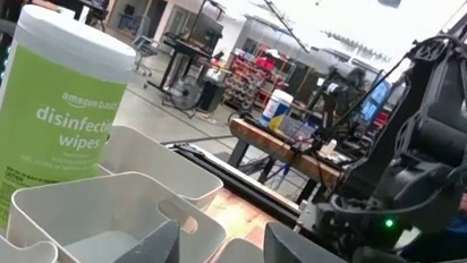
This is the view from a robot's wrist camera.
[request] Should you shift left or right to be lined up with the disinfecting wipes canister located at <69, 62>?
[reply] Left
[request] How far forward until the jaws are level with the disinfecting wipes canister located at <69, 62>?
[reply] 0.214 meters
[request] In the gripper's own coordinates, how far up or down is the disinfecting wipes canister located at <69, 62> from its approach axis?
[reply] 0.044 meters up
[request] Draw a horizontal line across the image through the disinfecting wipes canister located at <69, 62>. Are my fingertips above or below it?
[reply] Below
